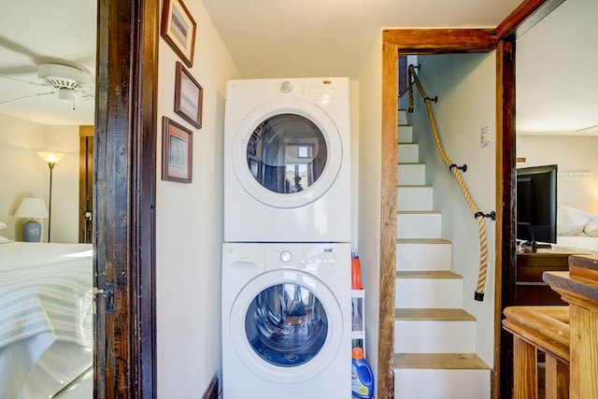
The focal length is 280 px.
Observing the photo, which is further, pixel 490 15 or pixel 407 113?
pixel 407 113

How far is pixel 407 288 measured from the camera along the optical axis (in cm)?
193

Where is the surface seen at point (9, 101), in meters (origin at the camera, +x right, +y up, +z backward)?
(-3.00, 1.02, -2.87)

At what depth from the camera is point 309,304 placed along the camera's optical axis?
58.1 inches

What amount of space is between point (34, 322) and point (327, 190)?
1.69m

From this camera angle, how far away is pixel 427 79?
2613 millimetres

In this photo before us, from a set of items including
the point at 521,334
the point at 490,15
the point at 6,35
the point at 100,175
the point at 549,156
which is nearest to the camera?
the point at 521,334

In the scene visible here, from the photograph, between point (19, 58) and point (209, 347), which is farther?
point (19, 58)

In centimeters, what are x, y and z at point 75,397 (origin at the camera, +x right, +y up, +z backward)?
(-131, -116, -162)

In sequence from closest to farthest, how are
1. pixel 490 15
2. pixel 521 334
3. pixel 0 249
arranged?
pixel 521 334 → pixel 490 15 → pixel 0 249

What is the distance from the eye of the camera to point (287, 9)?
135 centimetres

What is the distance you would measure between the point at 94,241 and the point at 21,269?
1608 millimetres

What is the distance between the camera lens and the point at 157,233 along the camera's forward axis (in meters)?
0.94

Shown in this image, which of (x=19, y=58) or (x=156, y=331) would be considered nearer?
(x=156, y=331)

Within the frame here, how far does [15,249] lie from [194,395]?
251 cm

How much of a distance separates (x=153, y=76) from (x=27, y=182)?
398cm

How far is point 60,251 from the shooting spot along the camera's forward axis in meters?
2.45

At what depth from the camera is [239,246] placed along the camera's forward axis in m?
1.45

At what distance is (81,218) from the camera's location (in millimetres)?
3719

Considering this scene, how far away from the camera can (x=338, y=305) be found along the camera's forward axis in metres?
1.39

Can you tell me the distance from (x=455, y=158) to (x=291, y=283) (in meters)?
1.49

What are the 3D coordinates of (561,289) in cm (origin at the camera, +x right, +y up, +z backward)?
(45, -15, -48)

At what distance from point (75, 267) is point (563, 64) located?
12.3ft
